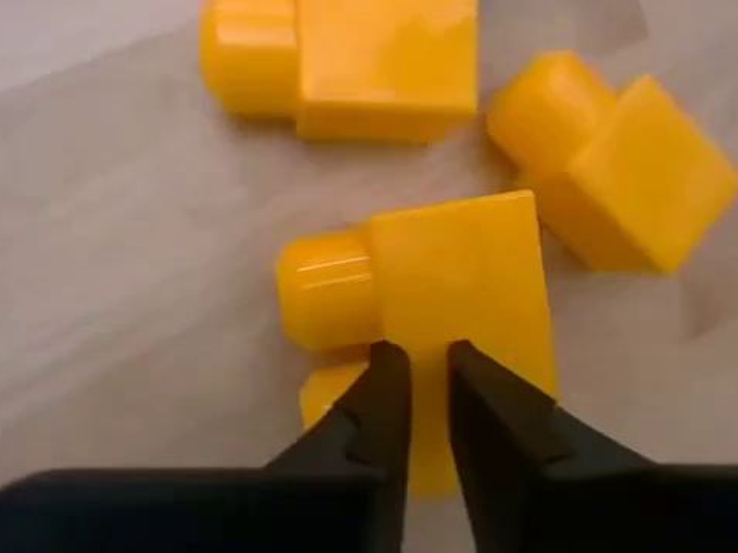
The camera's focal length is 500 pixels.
Operator: What distance separates the surface at (500, 447) from the camera?
Robot: 70 mm
Operator: How far away does the surface at (695, 200) sit from the point where this was shot?
Robot: 111 mm
Operator: is the surface at (495, 406) nearer to camera compared to the surface at (42, 169)
Robot: yes
Operator: Under 200 mm from the camera, the surface at (216, 48)?
Robot: yes
Operator: Looking at this photo, would you say the surface at (305, 82) is nearer to the camera than the surface at (111, 280)?
Robot: yes
